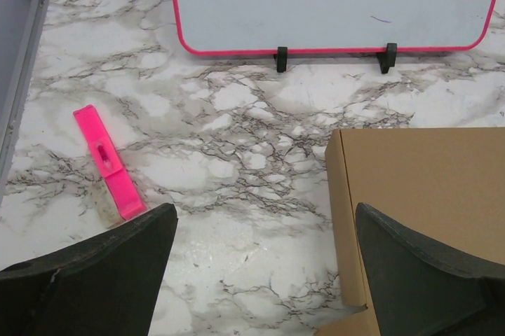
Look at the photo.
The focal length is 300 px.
Q: Are your fingers closer to the whiteboard at (226, 27) or the box at (474, 185)?
A: Pretty sure it's the box.
